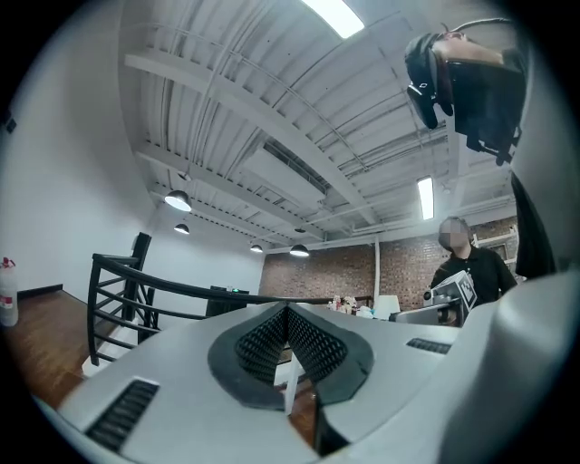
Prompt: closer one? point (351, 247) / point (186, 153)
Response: point (186, 153)

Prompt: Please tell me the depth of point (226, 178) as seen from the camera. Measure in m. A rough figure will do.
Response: 2.8 m

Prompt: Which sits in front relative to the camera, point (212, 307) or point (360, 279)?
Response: point (360, 279)

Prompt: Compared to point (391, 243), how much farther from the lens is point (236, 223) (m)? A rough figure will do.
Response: 1.6 m

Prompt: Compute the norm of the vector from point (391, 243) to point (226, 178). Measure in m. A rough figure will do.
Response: 4.3 m

